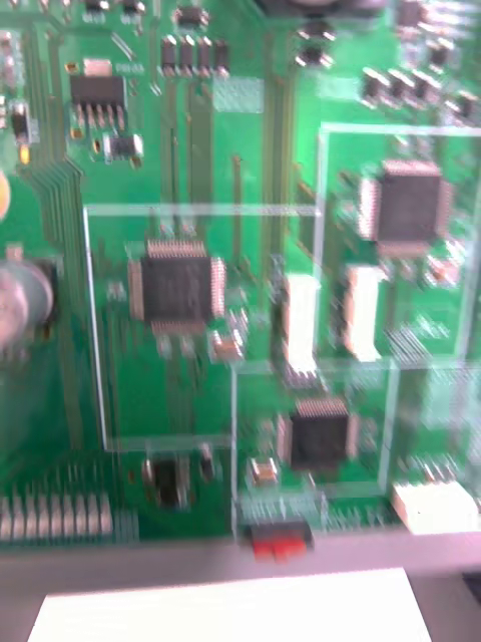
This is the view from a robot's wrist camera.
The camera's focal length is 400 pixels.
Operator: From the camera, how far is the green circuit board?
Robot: roughly 5.7 centimeters
